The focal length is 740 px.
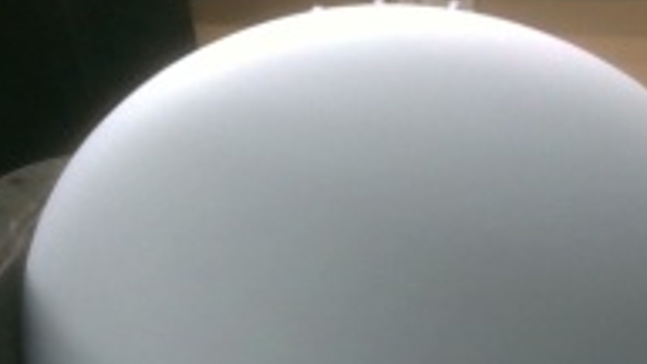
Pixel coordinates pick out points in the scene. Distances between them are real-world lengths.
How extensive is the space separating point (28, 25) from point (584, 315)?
1.38 metres

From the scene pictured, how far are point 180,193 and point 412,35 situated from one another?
28 millimetres

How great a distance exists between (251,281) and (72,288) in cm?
1.9

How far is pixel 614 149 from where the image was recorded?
0.230 feet

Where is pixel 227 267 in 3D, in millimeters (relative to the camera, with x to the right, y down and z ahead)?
(-9, 8, 68)

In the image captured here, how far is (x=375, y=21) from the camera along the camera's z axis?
0.07m

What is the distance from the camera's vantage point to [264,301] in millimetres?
67

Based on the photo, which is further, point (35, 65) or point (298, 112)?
point (35, 65)

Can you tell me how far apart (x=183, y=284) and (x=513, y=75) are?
0.04 metres

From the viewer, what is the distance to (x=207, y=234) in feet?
0.23

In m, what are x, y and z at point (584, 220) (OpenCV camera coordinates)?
(0.024, 0.003, 0.068)

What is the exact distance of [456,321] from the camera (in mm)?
66

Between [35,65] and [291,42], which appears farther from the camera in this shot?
[35,65]

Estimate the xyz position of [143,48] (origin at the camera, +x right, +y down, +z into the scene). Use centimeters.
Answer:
(-33.4, -24.7, 133.0)

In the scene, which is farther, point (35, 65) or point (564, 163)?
point (35, 65)

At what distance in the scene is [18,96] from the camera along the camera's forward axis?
4.339ft

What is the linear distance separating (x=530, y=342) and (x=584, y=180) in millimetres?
16

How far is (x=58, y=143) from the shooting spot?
1393mm

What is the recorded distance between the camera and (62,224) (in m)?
0.07

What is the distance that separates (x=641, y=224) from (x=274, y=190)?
0.03m

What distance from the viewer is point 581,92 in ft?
0.24
